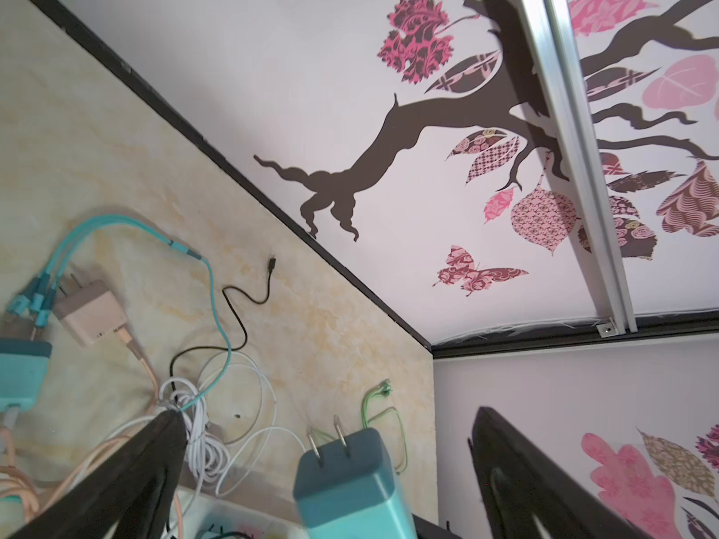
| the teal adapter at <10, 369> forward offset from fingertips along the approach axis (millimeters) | 112 |
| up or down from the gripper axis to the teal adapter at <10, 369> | down |
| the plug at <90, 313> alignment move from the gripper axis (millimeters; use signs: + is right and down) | [-213, 80] |
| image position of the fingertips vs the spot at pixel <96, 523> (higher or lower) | higher |
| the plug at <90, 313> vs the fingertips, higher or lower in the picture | higher |
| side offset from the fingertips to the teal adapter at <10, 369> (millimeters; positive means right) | -239 |
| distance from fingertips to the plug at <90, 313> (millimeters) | 282 |
